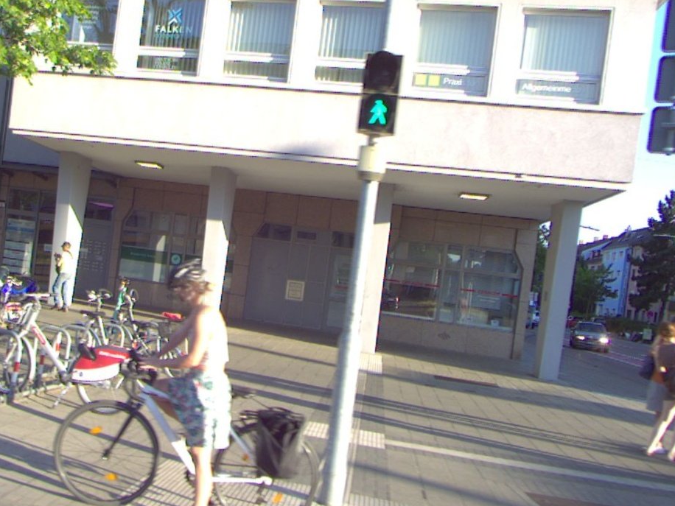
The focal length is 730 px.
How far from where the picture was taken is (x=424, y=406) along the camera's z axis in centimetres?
1147

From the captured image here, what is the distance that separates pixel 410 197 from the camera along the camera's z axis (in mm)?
20140

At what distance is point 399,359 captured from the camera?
17828 millimetres

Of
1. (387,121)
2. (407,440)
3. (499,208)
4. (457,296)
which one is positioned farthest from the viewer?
(457,296)

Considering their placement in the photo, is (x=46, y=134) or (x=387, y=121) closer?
(x=387, y=121)

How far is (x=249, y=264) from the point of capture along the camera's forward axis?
22.6 m

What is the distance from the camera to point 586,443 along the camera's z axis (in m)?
10.1

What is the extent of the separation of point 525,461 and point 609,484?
34.5 inches

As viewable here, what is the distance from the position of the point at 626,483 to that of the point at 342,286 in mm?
14760

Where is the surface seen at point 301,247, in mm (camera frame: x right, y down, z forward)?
(-1141, -153, 22568)

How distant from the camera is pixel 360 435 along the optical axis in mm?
8386

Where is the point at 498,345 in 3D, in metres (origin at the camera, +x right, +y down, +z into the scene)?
(4.55, 2.60, 22.29)

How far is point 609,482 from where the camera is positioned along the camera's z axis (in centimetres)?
798

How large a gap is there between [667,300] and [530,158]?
7459cm

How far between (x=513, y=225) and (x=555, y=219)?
3.84 meters

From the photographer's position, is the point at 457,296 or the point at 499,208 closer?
the point at 499,208

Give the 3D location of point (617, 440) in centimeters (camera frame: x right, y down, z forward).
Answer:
(373, 247, 1066)

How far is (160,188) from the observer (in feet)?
75.4

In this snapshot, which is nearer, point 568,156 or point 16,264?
point 568,156

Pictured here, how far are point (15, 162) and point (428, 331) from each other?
47.6 ft

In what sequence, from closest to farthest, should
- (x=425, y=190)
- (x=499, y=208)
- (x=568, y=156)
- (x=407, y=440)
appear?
(x=407, y=440)
(x=568, y=156)
(x=425, y=190)
(x=499, y=208)

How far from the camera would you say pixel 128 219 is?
23.1 meters

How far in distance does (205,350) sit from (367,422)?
17.9 ft
